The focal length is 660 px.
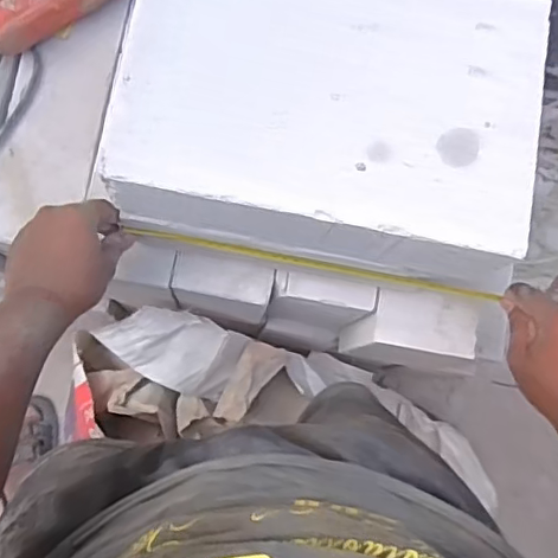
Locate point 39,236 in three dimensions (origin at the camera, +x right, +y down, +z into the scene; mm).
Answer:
(-183, -33, 487)

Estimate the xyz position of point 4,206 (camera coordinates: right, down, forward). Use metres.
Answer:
(-0.275, -0.072, 0.633)

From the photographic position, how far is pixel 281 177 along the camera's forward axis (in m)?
0.466

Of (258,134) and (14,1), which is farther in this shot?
(14,1)

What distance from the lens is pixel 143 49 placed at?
46.0cm

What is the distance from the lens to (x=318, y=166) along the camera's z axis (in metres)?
0.469

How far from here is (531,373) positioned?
540 mm

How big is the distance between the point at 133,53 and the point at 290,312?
46.3 cm

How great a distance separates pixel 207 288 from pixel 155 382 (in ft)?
0.787

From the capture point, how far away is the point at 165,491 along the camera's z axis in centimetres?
40.6

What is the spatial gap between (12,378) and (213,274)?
0.893 ft

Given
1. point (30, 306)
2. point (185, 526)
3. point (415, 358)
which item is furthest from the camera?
point (415, 358)

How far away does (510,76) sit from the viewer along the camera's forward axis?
48.2 cm

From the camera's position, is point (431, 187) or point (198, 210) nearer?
point (431, 187)

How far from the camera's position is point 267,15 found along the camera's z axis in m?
0.475

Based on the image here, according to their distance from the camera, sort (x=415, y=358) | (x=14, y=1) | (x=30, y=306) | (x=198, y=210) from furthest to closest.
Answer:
1. (x=415, y=358)
2. (x=14, y=1)
3. (x=198, y=210)
4. (x=30, y=306)

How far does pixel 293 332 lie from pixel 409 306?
0.808ft

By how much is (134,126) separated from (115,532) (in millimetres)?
267

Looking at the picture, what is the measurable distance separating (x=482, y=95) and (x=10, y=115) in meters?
0.451

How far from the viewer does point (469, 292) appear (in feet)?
1.980

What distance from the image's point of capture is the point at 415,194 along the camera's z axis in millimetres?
472

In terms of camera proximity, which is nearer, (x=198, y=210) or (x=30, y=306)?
(x=30, y=306)

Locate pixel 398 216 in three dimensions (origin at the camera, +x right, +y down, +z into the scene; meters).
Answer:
(0.082, -0.044, 0.467)
